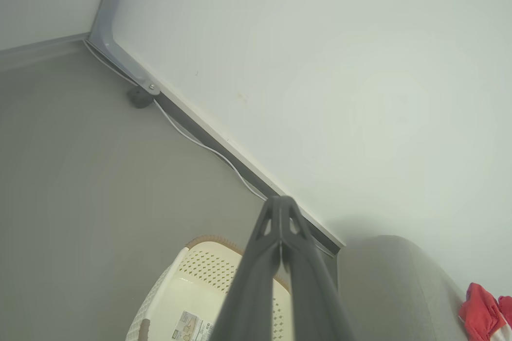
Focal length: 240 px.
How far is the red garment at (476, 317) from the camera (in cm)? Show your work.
True size ≈ 8.7 cm
Edge pixels: (464, 323), (498, 308)
Size in the image = √((498 - 464)² + (323 - 308)²) = 37 px
Depth = focal length × true size / size in the image = 240 × 8.7 / 37 = 56.4 cm
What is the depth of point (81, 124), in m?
0.539
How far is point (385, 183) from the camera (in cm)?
78.9
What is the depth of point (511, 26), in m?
0.485
